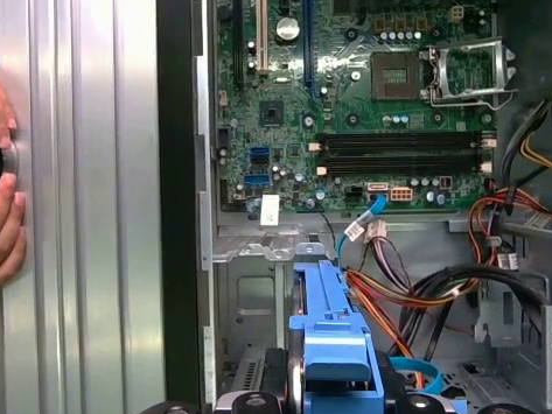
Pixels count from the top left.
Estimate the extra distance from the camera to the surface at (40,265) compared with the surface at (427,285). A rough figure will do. roughly 76 millimetres
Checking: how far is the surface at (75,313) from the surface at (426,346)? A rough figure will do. roughly 330 millimetres
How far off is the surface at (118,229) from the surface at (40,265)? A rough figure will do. roughly 84 millimetres
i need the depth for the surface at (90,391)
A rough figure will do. roughly 449 millimetres
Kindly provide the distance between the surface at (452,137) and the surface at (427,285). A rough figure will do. roughly 132 millimetres
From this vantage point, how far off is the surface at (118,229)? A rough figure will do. roughly 441 millimetres
